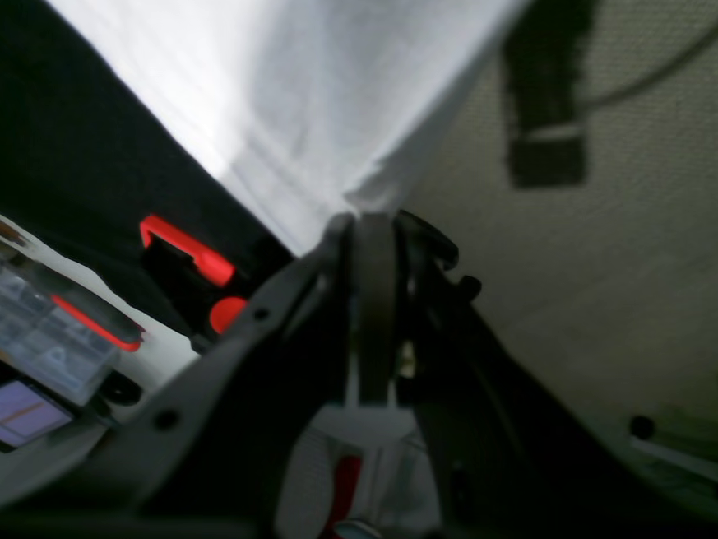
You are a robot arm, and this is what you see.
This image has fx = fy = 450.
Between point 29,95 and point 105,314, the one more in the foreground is point 29,95.
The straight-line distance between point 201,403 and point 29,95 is 222 millimetres.
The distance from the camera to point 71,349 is 440 millimetres.
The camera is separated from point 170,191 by 217 millimetres.
